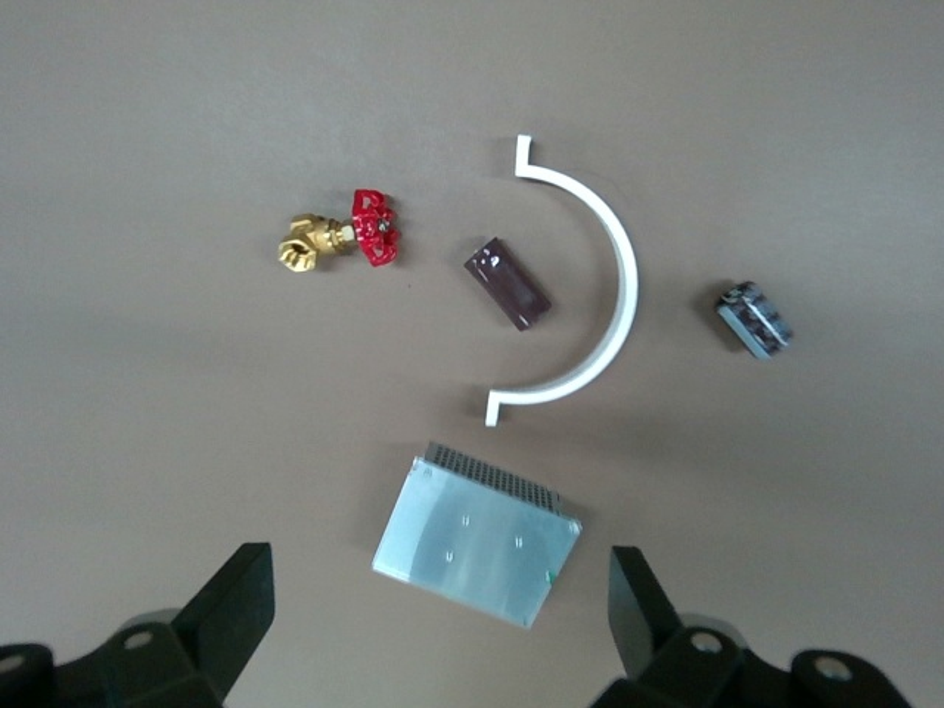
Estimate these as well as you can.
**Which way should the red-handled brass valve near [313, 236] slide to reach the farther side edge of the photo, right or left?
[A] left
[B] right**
[B] right

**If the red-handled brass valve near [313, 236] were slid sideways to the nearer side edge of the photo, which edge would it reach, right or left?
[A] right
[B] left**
[B] left

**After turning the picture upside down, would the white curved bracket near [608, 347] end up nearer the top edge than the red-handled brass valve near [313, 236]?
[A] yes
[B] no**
[A] yes

